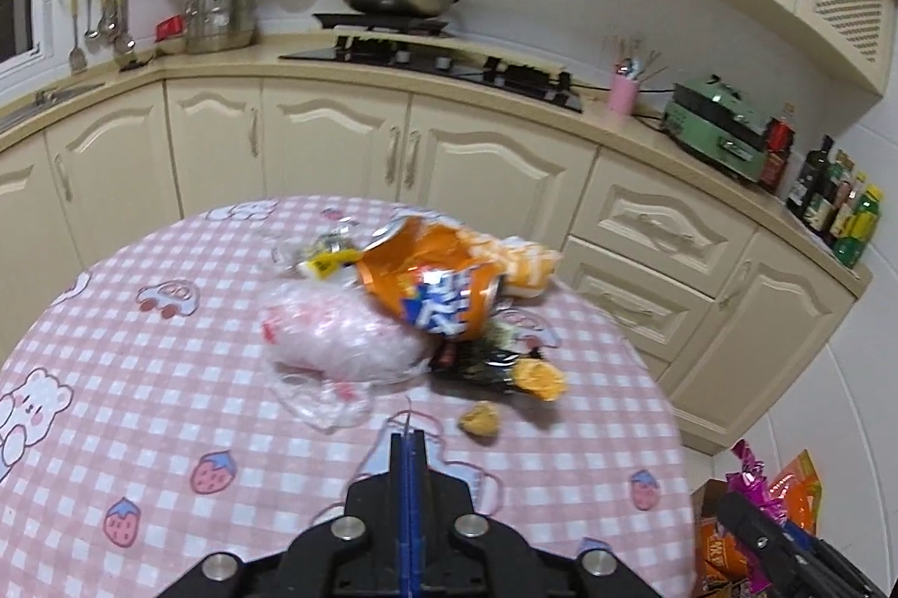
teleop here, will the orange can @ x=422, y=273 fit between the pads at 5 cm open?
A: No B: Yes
A

